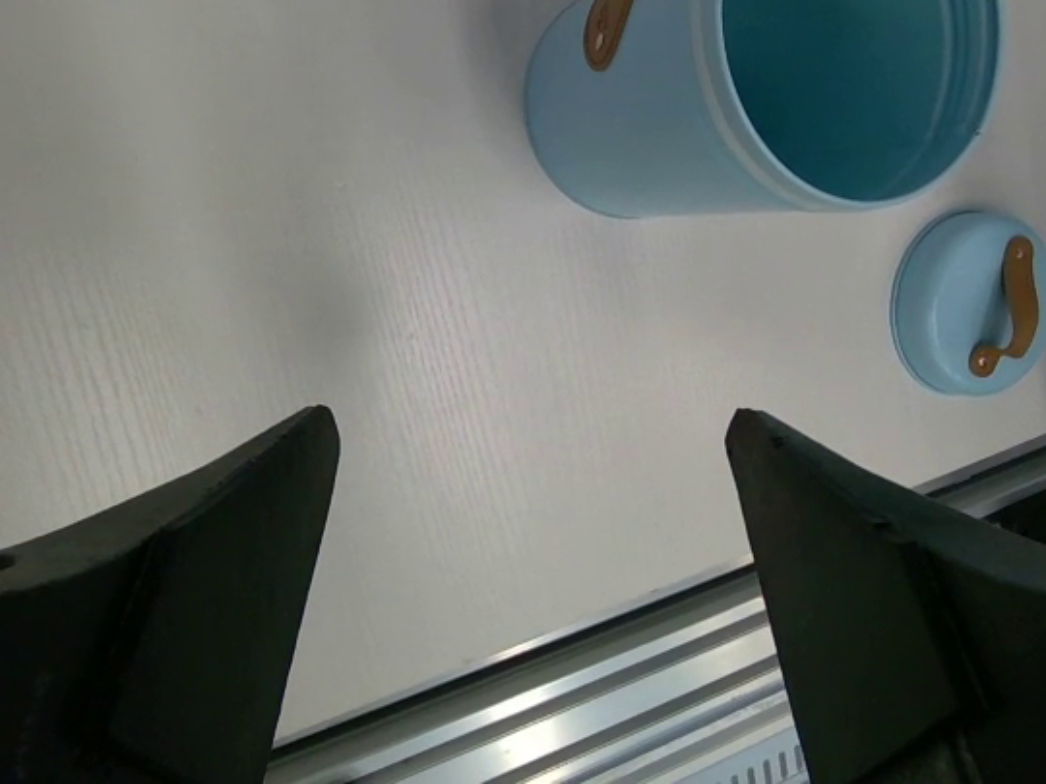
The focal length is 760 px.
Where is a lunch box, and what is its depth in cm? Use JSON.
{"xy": [661, 109], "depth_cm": 23.5}
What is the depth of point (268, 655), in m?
0.109
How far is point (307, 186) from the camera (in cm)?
31.0
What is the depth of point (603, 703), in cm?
39.2
